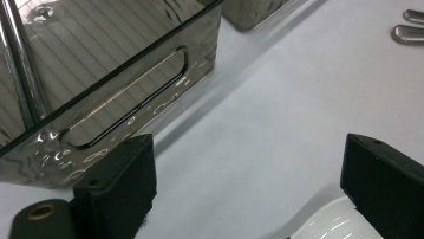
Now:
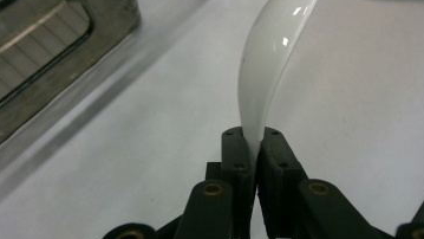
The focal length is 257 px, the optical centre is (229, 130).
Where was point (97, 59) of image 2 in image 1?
[179, 95]
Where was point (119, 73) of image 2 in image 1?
[195, 107]
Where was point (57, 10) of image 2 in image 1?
[168, 57]
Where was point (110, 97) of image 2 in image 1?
[187, 126]
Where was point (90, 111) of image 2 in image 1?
[170, 138]
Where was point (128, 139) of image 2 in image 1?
[200, 162]
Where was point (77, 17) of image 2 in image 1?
[179, 61]
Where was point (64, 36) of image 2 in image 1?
[167, 75]
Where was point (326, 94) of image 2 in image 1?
[377, 130]
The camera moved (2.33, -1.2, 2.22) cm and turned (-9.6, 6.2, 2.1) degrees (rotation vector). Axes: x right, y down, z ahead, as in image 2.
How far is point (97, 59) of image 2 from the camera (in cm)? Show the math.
Same point in image 1: (179, 95)
Lens distortion: small
Without the rotation = (179, 95) rotated by (9.6, -6.2, -2.1) degrees = (145, 51)
Disparity in x = 145 − 97 = 48 px
Pixels from centre = 145 − 229 = -84 px
Depth = (focal length × move right − pixels from centre × move ahead) / disparity = (257 × 2.33 − (-84) × 2.22) / 48 = (598.81 − (-186.48)) / 48 = 785.29 / 48 = 16.4 cm
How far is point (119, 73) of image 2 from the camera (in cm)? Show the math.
Same point in image 1: (195, 107)
Lens distortion: small
Without the rotation = (195, 107) rotated by (9.6, -6.2, -2.1) degrees = (163, 63)
Disparity in x = 163 − 119 = 44 px
Pixels from centre = 163 − 229 = -66 px
Depth = (focal length × move right − pixels from centre × move ahead) / disparity = (257 × 2.33 − (-66) × 2.22) / 44 = (598.81 − (-146.52)) / 44 = 745.33 / 44 = 16.9 cm
